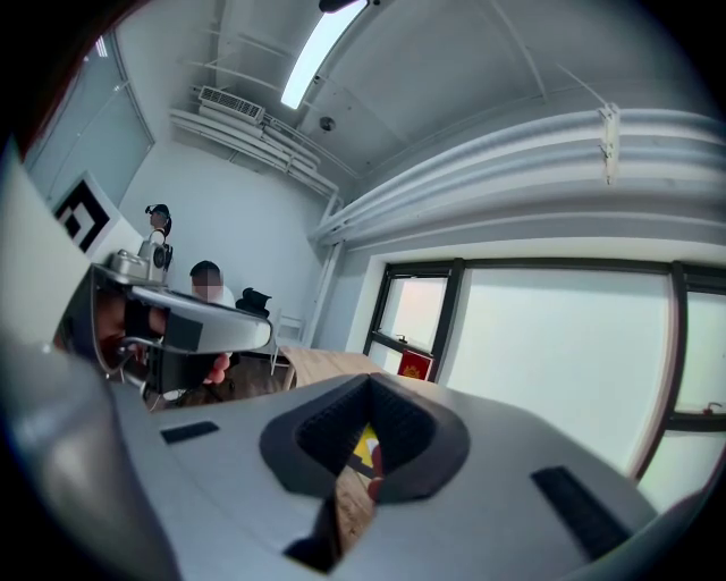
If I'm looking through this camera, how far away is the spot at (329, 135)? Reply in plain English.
6.3 ft, roughly.

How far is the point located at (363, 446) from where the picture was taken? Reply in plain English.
That's 1.4 ft.

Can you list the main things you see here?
gripper jaws, ceiling light, pipes, windows, wooden table, seated person, white chair, black-and-white marker

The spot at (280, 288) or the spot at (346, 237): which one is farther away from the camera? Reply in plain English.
The spot at (280, 288) is deeper.

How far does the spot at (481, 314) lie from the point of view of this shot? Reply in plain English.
Somewhere near 3.8 ft.

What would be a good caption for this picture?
A fisheye view over a gripper's dark jaws in a white room with overhead pipes and large windows.

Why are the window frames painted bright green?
The window frames aren't green; they're dark, close to black.

